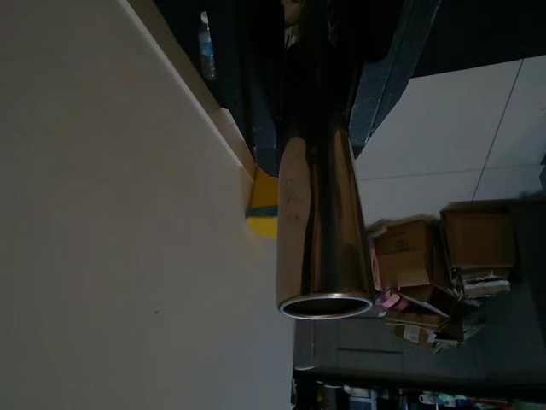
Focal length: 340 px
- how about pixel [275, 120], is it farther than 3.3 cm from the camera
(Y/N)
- Y
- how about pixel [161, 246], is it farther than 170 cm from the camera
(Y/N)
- N
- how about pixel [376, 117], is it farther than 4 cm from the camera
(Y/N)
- Y
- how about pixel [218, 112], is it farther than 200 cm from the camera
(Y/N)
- N
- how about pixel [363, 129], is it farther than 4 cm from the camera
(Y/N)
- Y
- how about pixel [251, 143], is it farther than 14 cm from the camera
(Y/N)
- N
